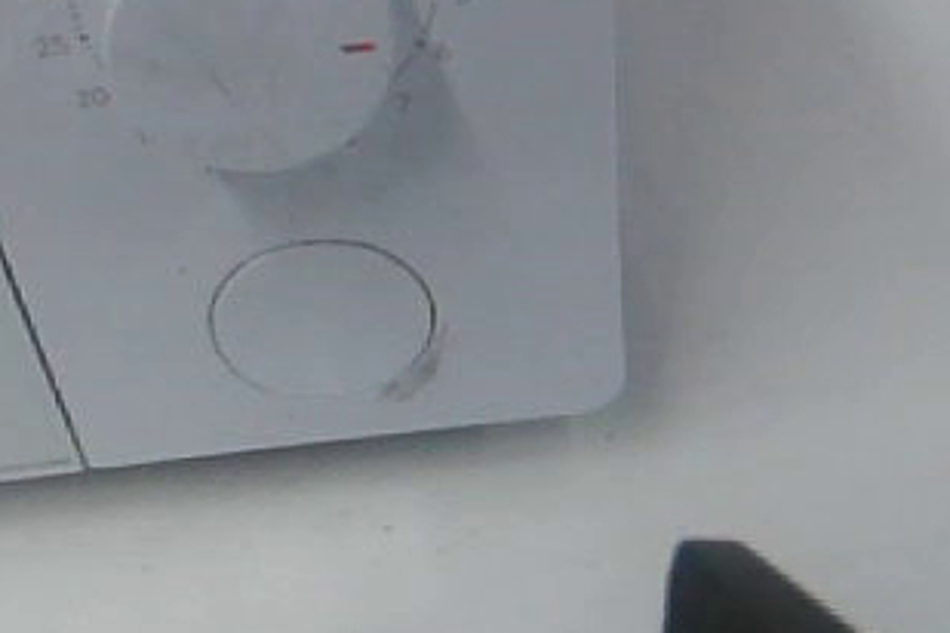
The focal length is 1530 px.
What is the distance between the camera and the round door button? A rough figure will do.

24 cm

Does the round door button fit in 7 cm of space side to side?

Yes

